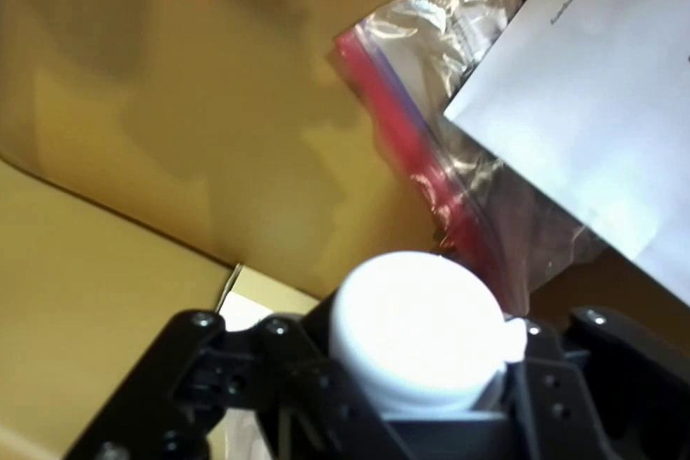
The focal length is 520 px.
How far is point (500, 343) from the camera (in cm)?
10.9
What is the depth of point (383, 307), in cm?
11.2
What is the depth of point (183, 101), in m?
0.424
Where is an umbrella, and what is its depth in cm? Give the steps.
Pixel: (419, 331)
Edge pixels: (355, 269), (480, 396)
Size in pixels = sqrt((480 - 355)**2 + (396 - 269)**2) = 178 px
True size ~ 3.8 cm
Depth = focal length * true size / size in pixels = 520 * 3.8 / 178 = 11.1 cm
